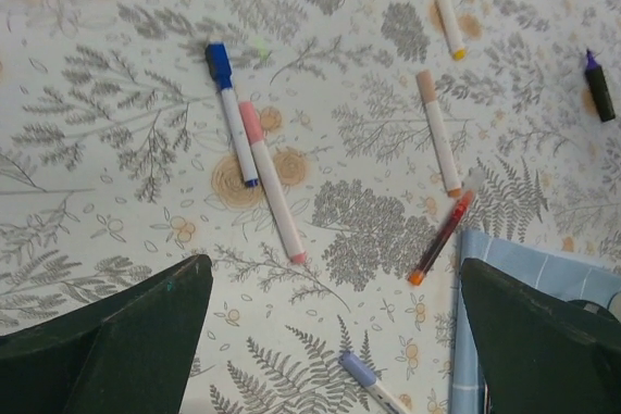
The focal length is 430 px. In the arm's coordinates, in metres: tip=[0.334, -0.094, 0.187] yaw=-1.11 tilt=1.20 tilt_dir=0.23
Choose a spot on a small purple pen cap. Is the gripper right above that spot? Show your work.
Small purple pen cap: at (361, 373)
Where the gripper would land: (213, 293)
Error right in the picture ≈ 0.113 m
Error up in the picture ≈ -0.054 m
Picture right, in the arm's axes = (cos(yaw), sin(yaw)) = (cos(-1.11), sin(-1.11)) = (0.445, -0.896)
Picture up, in the arm's axes = (-sin(yaw), cos(yaw)) = (0.896, 0.445)
Move = error right × picture right + error up × picture up = 0.113 × (0.445, -0.896) + (-0.054) × (0.896, 0.445) = (0.002, -0.125) m
Goal = tip + move = (0.334, -0.094) + (0.002, -0.125) = (0.336, -0.219) m
Distance to move = √(0.002² + (-0.125)²) = 0.125 m
Lined up (within 0.02 m)? 0.125 ≥ 0.02, so no
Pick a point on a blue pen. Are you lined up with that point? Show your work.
Blue pen: at (215, 53)
Where the gripper would land: (213, 293)
Error right in the picture ≈ -0.018 m
Error up in the picture ≈ 0.163 m
Picture right, in the arm's axes = (cos(yaw), sin(yaw)) = (cos(-1.11), sin(-1.11)) = (0.445, -0.896)
Picture up, in the arm's axes = (-sin(yaw), cos(yaw)) = (0.896, 0.445)
Move = error right × picture right + error up × picture up = -0.018 × (0.445, -0.896) + 0.163 × (0.896, 0.445) = (0.138, 0.089) m
Goal = tip + move = (0.334, -0.094) + (0.138, 0.089) = (0.472, -0.005) m
Distance to move = √(0.138² + 0.089²) = 0.164 m
Lined up (within 0.02 m)? 0.164 ≥ 0.02, so no
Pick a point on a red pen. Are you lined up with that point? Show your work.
Red pen: at (474, 178)
Where the gripper would land: (213, 293)
Error right in the picture ≈ 0.242 m
Error up in the picture ≈ 0.122 m
Picture right, in the arm's axes = (cos(yaw), sin(yaw)) = (cos(-1.11), sin(-1.11)) = (0.445, -0.896)
Picture up, in the arm's axes = (-sin(yaw), cos(yaw)) = (0.896, 0.445)
Move = error right × picture right + error up × picture up = 0.242 × (0.445, -0.896) + 0.122 × (0.896, 0.445) = (0.217, -0.163) m
Goal = tip + move = (0.334, -0.094) + (0.217, -0.163) = (0.551, -0.257) m
Distance to move = √(0.217² + (-0.163)²) = 0.271 m
Lined up (within 0.02 m)? 0.271 ≥ 0.02, so no
